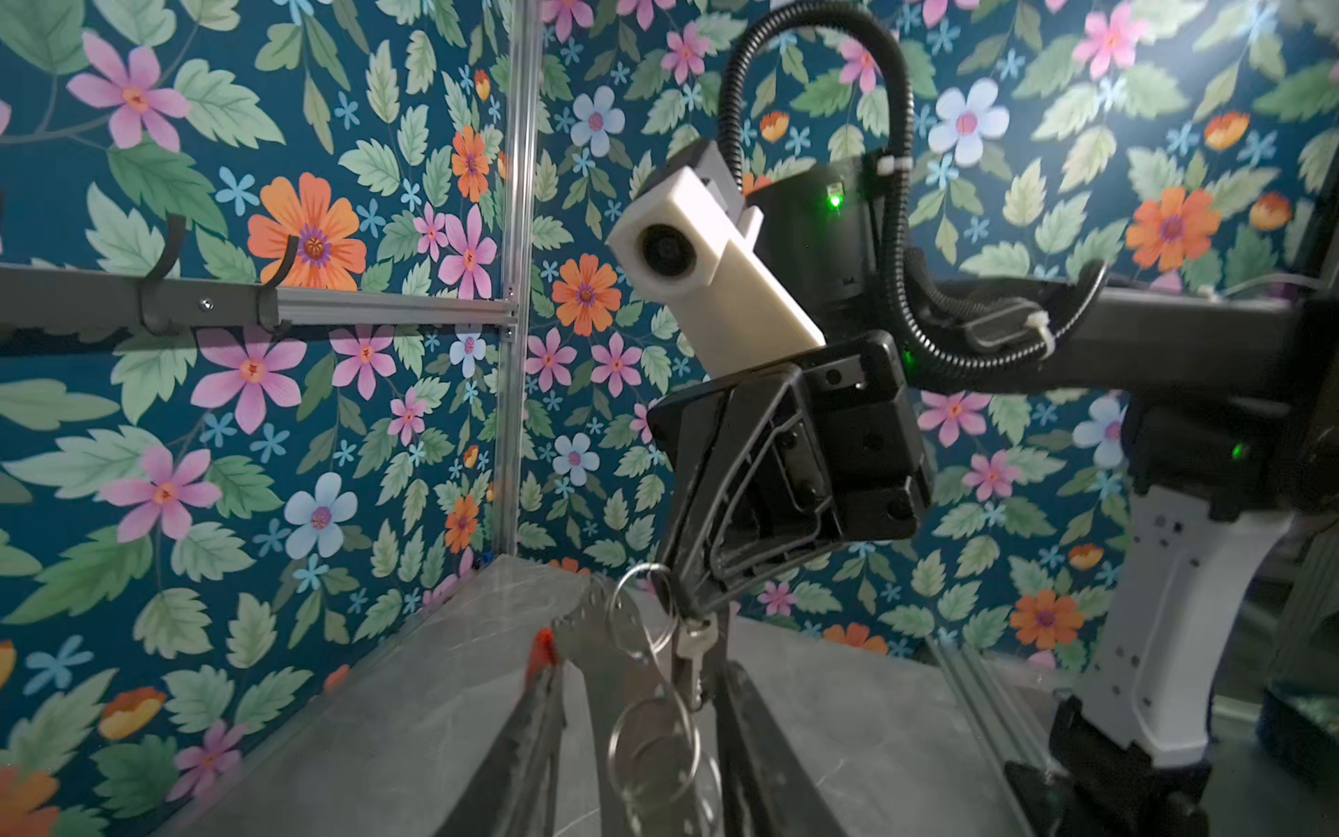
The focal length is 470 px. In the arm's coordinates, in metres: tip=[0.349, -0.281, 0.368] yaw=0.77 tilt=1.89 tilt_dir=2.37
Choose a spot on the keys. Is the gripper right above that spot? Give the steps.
Keys: at (694, 646)
Where the gripper would land: below the image
Error right in the image: about 0.018 m
Error up in the image: about 0.039 m
Image right, in the arm's axes = (cos(yaw), sin(yaw)) = (cos(0.77), sin(0.77)) = (0.718, 0.696)
Image up, in the arm's axes = (-sin(yaw), cos(yaw)) = (-0.696, 0.718)
Move = error right * image right + error up * image up = 0.018 * (0.718, 0.696) + 0.039 * (-0.696, 0.718) = (-0.014, 0.041) m
Target = tip + move = (0.349, -0.281) + (-0.014, 0.041) = (0.335, -0.240) m
Distance to move = sqrt((-0.014)^2 + 0.041^2) = 0.043 m
Lined up (within 0.02 m)? 0.043 >= 0.02, so no
